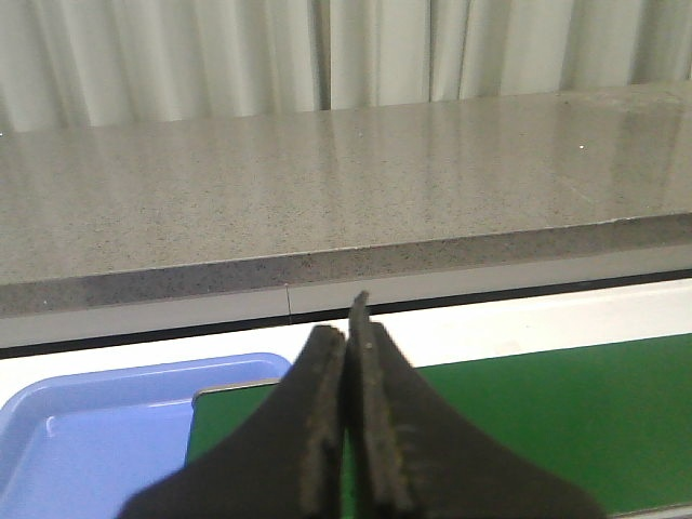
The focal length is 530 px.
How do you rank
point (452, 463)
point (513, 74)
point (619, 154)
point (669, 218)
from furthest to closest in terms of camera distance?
point (513, 74) > point (619, 154) > point (669, 218) > point (452, 463)

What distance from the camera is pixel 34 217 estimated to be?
67.9 cm

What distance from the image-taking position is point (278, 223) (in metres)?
0.640

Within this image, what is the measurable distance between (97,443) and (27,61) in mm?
832

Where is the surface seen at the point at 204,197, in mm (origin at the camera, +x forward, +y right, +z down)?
(720, -191, -55)

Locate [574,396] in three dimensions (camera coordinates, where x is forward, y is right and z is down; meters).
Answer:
(0.407, 0.173, 0.120)

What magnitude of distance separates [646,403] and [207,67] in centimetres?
95.8

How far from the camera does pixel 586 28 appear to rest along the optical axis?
3.850 ft

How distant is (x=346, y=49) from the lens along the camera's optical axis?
3.535 feet

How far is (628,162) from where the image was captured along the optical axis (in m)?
0.772

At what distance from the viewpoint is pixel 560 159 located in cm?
79.6

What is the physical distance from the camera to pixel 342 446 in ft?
0.290

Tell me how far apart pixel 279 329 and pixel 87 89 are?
707mm

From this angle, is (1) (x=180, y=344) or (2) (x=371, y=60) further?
(2) (x=371, y=60)

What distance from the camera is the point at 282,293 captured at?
600 millimetres

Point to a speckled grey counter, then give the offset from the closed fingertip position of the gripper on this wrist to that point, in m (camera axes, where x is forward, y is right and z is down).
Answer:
(323, 195), offset (0.596, -0.030, -0.090)

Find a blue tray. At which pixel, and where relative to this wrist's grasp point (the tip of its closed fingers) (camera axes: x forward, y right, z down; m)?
[97,431], offset (0.363, -0.221, 0.140)

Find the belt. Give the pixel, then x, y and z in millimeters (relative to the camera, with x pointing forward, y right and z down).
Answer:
(519, 421), at (388, 125, 132)

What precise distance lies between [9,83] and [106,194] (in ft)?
1.505

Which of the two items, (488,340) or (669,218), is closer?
(488,340)
